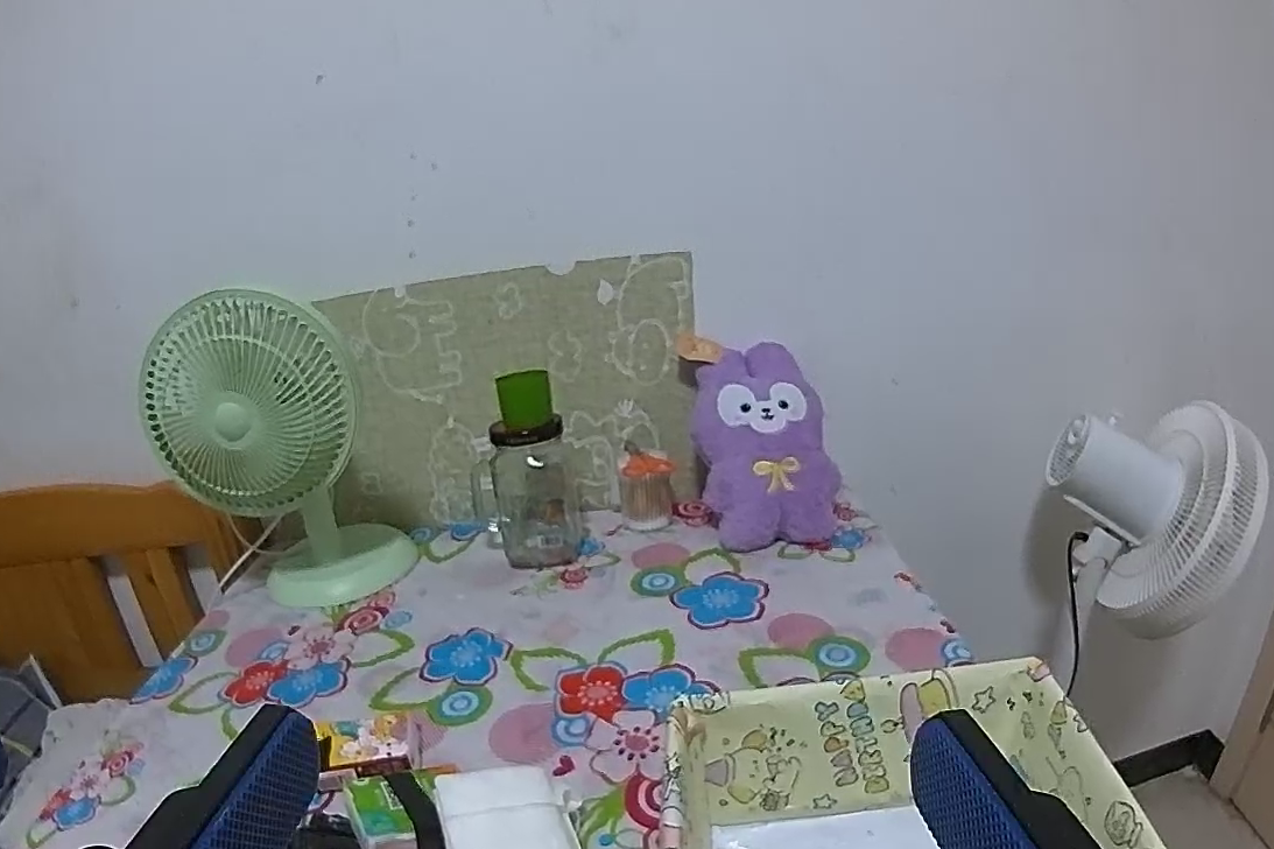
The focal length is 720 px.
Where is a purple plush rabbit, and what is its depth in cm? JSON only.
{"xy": [758, 423], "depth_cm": 69.4}
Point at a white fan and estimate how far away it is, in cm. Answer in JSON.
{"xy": [1179, 503], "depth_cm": 61.7}
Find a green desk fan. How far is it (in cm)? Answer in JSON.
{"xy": [246, 377], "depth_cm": 54.9}
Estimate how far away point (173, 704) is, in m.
0.53
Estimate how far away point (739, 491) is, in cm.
68.8
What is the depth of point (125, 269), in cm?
71.6
